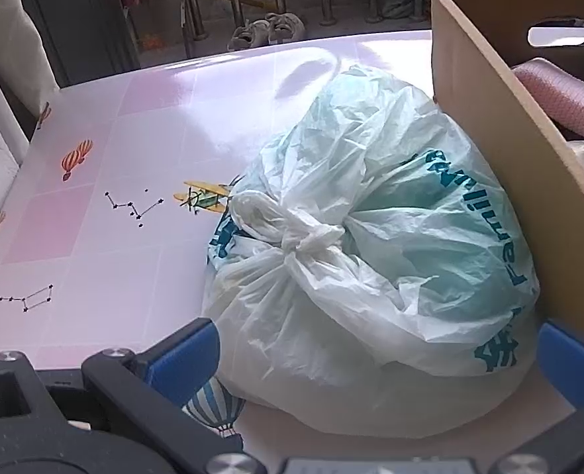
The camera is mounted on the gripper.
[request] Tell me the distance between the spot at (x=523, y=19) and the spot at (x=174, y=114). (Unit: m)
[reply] 0.402 metres
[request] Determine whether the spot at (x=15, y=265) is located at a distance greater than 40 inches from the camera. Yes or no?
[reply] no
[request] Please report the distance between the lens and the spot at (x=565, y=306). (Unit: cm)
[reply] 24.7 centimetres
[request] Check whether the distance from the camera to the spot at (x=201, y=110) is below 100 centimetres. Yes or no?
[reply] yes
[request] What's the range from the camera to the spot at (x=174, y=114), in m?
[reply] 0.562 metres
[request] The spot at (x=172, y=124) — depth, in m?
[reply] 0.550 metres
